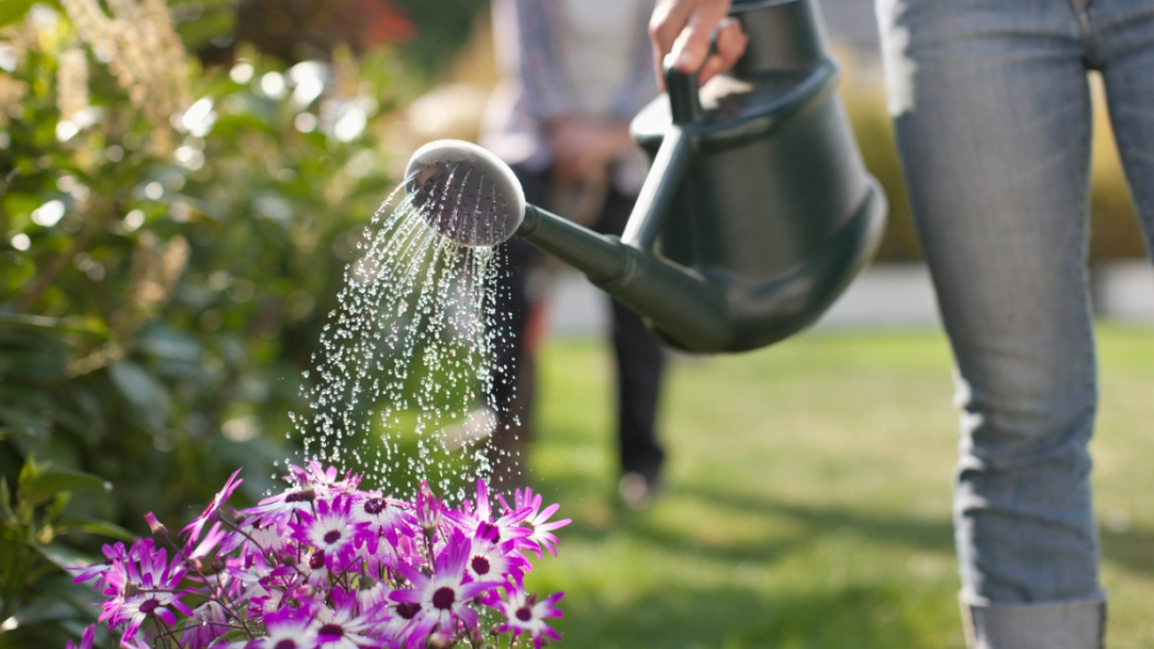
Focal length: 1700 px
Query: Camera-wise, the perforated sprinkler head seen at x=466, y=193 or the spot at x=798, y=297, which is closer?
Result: The perforated sprinkler head seen at x=466, y=193
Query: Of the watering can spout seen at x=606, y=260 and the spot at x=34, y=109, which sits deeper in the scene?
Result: The spot at x=34, y=109
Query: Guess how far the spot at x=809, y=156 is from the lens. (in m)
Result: 1.512 m
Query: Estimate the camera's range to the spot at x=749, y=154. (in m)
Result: 1.478 m
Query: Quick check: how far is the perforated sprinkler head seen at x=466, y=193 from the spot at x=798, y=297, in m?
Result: 0.379 m
